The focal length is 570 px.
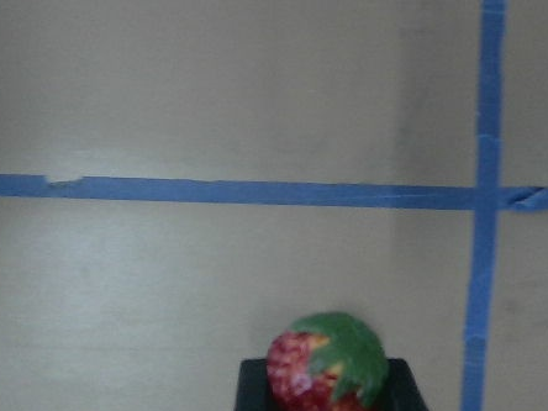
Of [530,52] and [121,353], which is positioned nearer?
[530,52]

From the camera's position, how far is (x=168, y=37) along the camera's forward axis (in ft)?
0.79

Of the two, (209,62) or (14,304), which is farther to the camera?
(14,304)

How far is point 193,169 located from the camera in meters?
0.25

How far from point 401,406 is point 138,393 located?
6.60 inches

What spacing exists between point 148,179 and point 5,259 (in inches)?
2.98

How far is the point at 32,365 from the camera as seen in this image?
267 mm

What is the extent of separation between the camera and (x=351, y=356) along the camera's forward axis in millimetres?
139

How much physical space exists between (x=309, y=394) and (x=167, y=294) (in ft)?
0.44

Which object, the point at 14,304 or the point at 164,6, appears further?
the point at 14,304

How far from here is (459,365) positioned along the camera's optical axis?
0.26m

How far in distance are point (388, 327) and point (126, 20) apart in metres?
0.17

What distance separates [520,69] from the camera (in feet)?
0.77

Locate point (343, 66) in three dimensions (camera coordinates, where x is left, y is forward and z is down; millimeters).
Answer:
(-29, 237, -58)

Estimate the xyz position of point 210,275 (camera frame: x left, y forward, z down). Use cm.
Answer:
(2.8, 25.6, 3.1)

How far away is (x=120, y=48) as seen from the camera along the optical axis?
0.24 meters

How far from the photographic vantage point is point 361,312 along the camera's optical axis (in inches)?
10.01

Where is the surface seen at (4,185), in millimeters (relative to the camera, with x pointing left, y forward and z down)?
(119, 254, -9)

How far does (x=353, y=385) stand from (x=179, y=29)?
0.17 metres

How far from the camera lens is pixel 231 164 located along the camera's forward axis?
0.25 m

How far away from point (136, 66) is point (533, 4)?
16.6 centimetres
